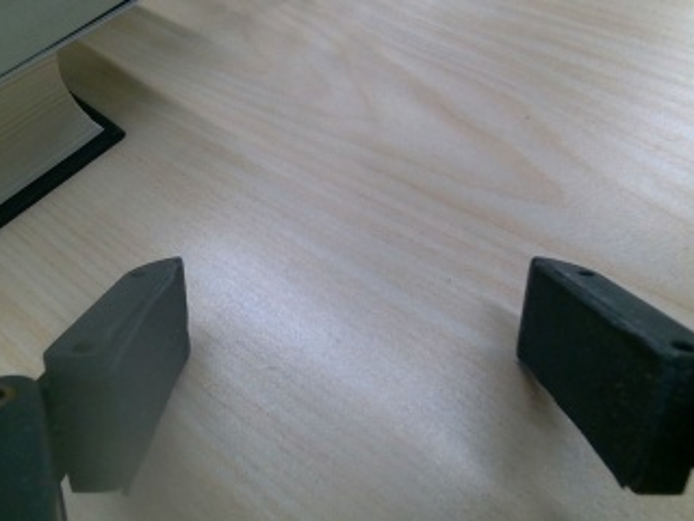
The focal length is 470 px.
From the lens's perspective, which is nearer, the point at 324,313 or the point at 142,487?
the point at 142,487

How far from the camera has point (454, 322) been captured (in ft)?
0.362

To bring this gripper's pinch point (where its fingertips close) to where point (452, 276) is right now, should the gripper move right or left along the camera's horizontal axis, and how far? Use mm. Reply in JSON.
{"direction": "right", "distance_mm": 25}

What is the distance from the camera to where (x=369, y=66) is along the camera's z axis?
0.496ft

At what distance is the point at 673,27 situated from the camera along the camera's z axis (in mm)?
168

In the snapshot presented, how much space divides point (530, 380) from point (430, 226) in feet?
0.141

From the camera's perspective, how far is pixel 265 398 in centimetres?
9.9

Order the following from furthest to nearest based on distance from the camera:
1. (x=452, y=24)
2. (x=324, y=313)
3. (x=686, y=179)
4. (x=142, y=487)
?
(x=452, y=24), (x=686, y=179), (x=324, y=313), (x=142, y=487)

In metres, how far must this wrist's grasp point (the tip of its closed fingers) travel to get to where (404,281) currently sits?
0.014

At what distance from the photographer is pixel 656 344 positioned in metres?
0.065

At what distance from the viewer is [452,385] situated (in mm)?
103

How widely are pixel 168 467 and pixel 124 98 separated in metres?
0.108

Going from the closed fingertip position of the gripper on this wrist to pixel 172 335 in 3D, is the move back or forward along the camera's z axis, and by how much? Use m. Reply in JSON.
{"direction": "back", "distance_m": 0.031}

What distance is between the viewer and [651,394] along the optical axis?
6.5 cm

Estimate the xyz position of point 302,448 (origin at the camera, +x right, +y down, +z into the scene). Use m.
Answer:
(-0.009, 0.038, 0.095)

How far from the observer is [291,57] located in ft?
0.497

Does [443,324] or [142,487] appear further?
[443,324]

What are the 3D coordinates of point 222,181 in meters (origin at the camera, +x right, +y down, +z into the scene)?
(-0.034, -0.022, 0.126)

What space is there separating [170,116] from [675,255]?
0.463ft

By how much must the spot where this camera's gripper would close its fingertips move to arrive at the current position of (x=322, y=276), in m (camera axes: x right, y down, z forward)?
(-0.006, -0.002, 0.001)

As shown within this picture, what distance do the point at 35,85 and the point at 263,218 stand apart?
63 millimetres

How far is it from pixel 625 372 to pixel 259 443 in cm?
6.6

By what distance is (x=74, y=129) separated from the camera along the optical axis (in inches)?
4.81

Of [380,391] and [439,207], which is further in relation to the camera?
[439,207]

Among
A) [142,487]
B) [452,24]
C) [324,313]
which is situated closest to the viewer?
[142,487]

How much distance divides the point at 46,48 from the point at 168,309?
2.53 inches

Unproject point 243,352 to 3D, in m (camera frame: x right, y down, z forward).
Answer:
(-0.023, 0.020, 0.103)
